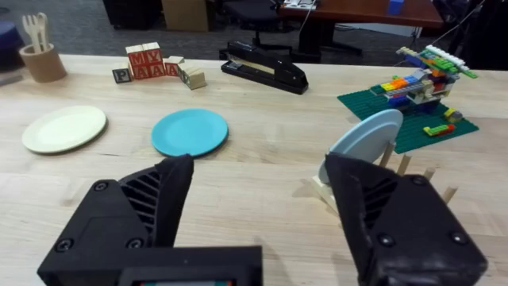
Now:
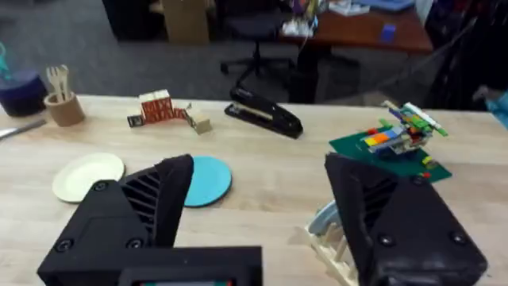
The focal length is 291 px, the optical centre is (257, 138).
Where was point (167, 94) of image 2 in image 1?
[157, 46]
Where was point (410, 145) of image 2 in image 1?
[432, 94]
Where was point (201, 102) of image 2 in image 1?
[195, 61]
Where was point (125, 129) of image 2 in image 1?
[110, 84]
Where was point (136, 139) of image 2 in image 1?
[121, 94]
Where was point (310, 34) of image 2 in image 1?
[313, 7]
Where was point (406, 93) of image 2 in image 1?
hidden
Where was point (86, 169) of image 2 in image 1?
[63, 122]
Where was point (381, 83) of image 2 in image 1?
hidden
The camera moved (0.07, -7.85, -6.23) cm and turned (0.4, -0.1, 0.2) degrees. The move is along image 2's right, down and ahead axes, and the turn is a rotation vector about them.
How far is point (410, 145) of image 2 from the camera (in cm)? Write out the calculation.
Same point in image 1: (432, 94)
Lens distortion: small
Corrected for the turn = (432, 94) rotated by (-0.4, 0.1, -0.2) degrees = (432, 95)
Disparity in y = 95 - 145 = -50 px
Pixels from centre = 95 - 138 = -43 px
Depth = (focal length * move down - pixels from centre * move ahead) / disparity = (291 * (-7.85) - (-43) * (-6.23)) / (-50) = (-2284.35 - 267.89) / (-50) = -2552.24 / (-50) = 51.0 cm
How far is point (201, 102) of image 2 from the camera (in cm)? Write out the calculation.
Same point in image 1: (195, 61)
Lens distortion: small
Corrected for the turn = (195, 61) rotated by (-0.4, 0.1, -0.2) degrees = (195, 63)
Disparity in y = 63 - 102 = -39 px
Pixels from centre = 63 - 138 = -75 px
Depth = (focal length * move down - pixels from centre * move ahead) / disparity = (291 * (-7.85) - (-75) * (-6.23)) / (-39) = (-2284.35 - 467.25) / (-39) = -2751.6 / (-39) = 70.6 cm
